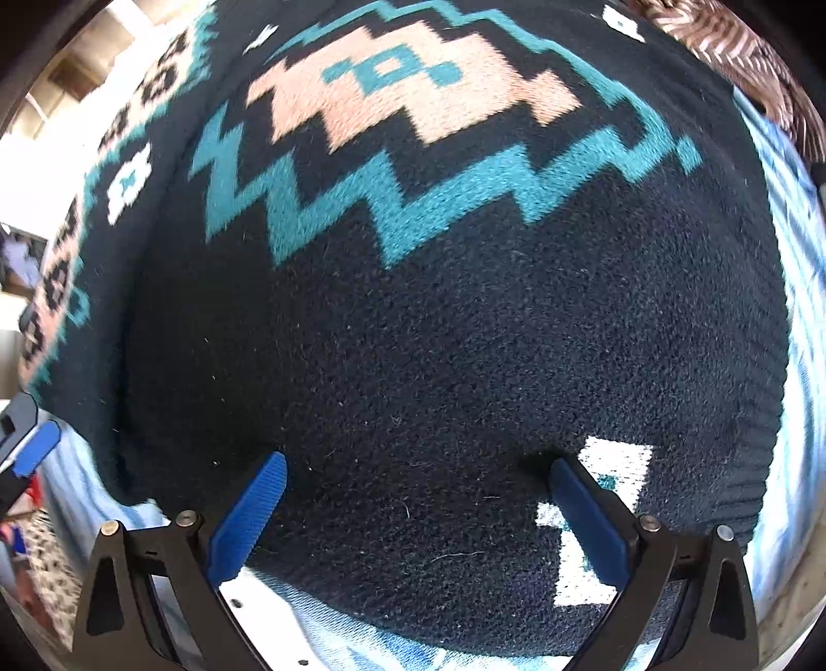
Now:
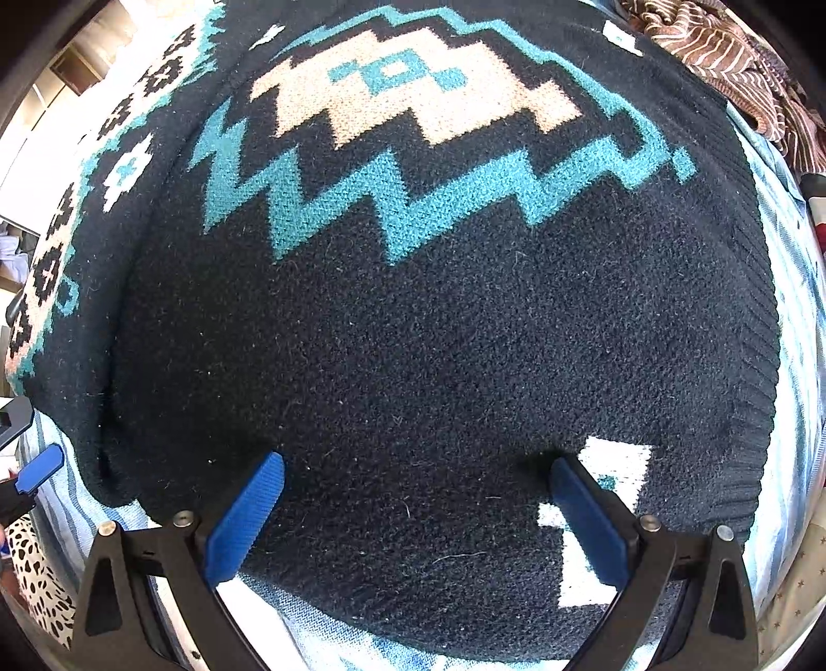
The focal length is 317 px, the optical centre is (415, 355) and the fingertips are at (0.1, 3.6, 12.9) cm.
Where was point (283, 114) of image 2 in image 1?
[279, 118]
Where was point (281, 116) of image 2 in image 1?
[277, 121]
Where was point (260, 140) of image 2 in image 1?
[257, 146]
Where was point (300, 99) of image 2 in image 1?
[294, 102]
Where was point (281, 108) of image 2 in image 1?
[276, 112]
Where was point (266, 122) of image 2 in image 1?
[262, 127]
